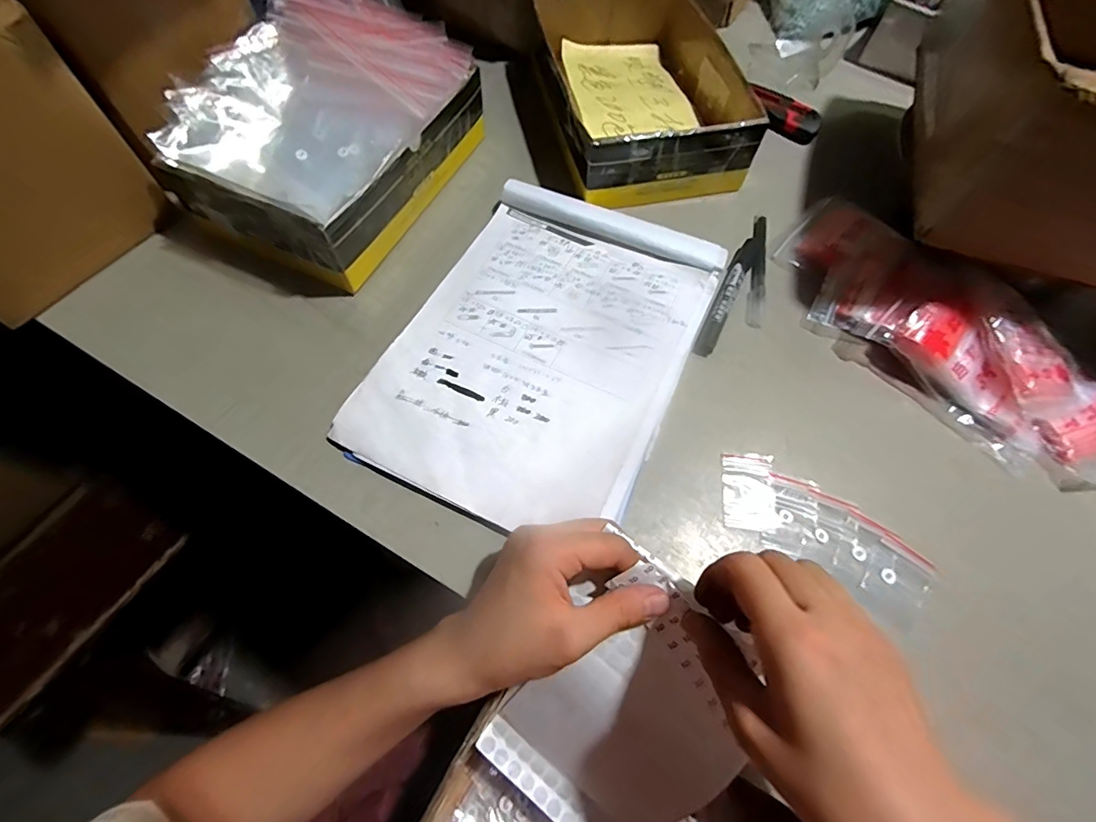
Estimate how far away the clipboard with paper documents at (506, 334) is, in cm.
41.7
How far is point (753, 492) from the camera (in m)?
0.373
